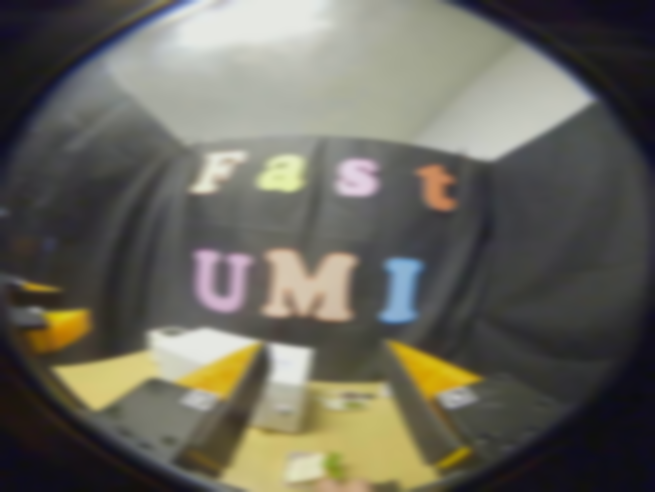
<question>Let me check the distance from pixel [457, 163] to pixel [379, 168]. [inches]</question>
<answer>19.0 inches</answer>
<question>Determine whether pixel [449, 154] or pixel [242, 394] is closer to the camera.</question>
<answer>pixel [242, 394]</answer>
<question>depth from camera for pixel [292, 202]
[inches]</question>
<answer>36.3 inches</answer>
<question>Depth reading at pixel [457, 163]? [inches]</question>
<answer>38.1 inches</answer>
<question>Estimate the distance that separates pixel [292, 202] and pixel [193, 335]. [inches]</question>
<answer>27.9 inches</answer>
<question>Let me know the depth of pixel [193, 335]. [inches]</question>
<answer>21.4 inches</answer>
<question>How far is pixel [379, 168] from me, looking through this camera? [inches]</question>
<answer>37.6 inches</answer>
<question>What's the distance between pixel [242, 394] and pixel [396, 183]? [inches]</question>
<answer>39.8 inches</answer>
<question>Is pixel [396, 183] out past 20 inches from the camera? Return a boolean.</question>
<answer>true</answer>
